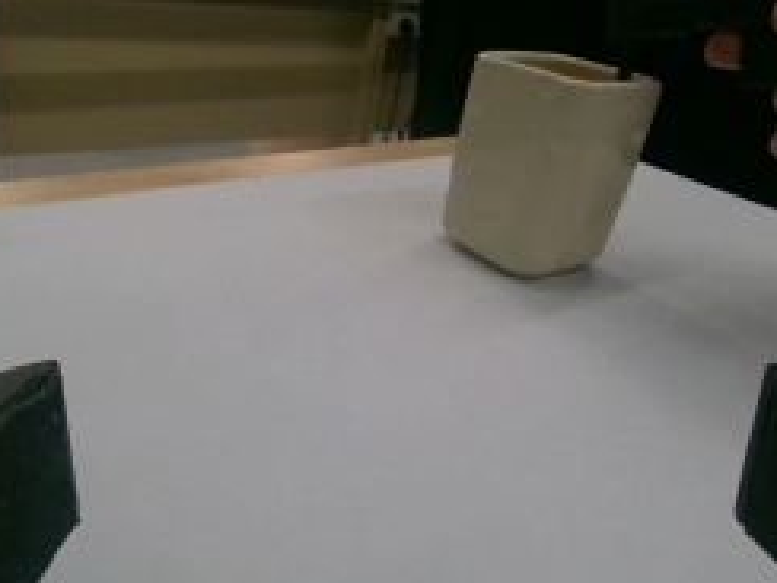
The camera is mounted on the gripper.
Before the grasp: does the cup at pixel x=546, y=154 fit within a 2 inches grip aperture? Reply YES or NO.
NO
